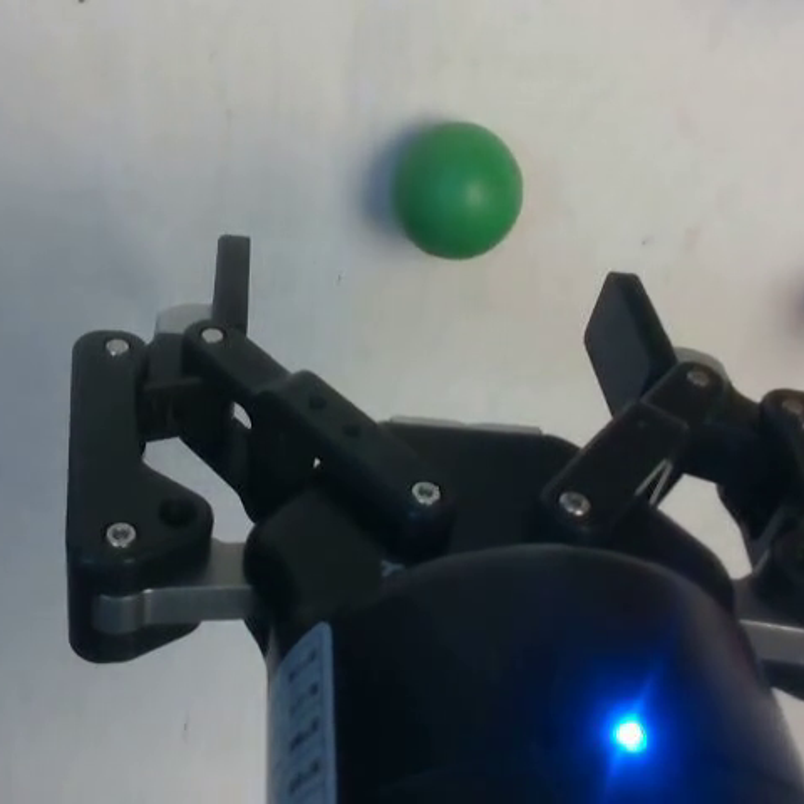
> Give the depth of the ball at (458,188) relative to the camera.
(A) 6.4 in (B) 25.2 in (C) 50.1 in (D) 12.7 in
D
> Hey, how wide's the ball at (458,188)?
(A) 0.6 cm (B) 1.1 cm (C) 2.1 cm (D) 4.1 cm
D
